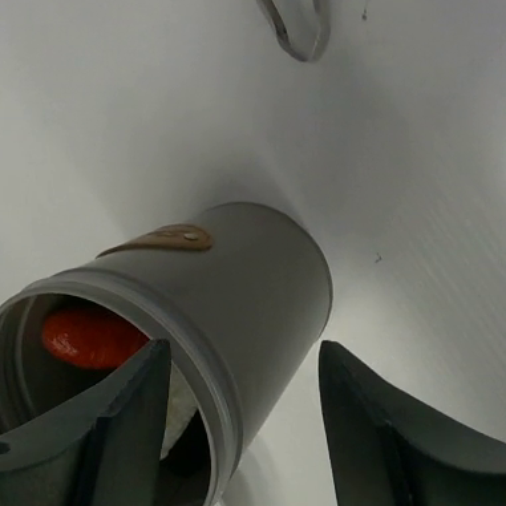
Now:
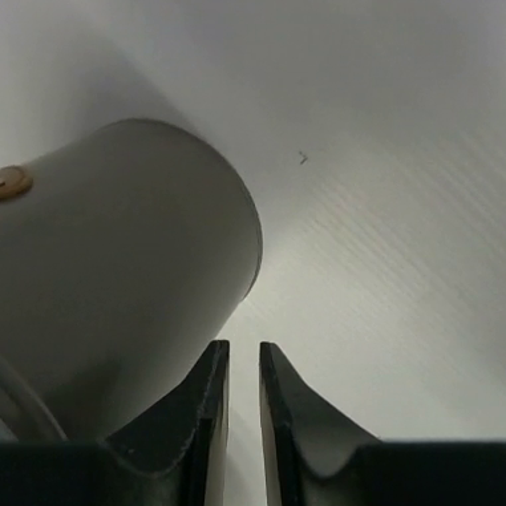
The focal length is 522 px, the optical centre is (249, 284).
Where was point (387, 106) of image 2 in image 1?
[449, 234]
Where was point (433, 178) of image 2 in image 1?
[471, 289]
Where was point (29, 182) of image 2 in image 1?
[212, 241]
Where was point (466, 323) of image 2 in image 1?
[472, 399]
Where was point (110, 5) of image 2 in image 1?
[265, 119]
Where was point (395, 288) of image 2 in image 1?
[424, 363]
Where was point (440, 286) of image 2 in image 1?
[459, 367]
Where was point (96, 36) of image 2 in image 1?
[247, 136]
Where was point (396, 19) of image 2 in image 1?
[469, 180]
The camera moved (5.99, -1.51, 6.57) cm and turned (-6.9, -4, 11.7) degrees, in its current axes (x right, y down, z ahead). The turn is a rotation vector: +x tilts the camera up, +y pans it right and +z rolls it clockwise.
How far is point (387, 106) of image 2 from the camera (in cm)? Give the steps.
Match in image 1: (449, 234)
Lens distortion: small
Without the rotation = (449, 234) rotated by (6.9, 4, -11.7) degrees = (475, 122)
Disparity in x = 475 − 387 = 88 px
Pixels from centre = 475 − 249 = 226 px
Depth = (focal length × move right − pixels from centre × move ahead) / disparity = (522 × 5.99 − 226 × 6.57) / 88 = (3126.78 − 1484.82) / 88 = 1641.96 / 88 = 18.7 cm
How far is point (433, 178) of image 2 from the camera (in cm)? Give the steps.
Match in image 1: (471, 289)
Lens distortion: small
Without the rotation = (471, 289) rotated by (6.9, 4, -11.7) degrees = (508, 174)
Disparity in x = 508 − 433 = 75 px
Pixels from centre = 508 − 249 = 259 px
Depth = (focal length × move right − pixels from centre × move ahead) / disparity = (522 × 5.99 − 259 × 6.57) / 75 = (3126.78 − 1701.63) / 75 = 1425.15 / 75 = 19.0 cm
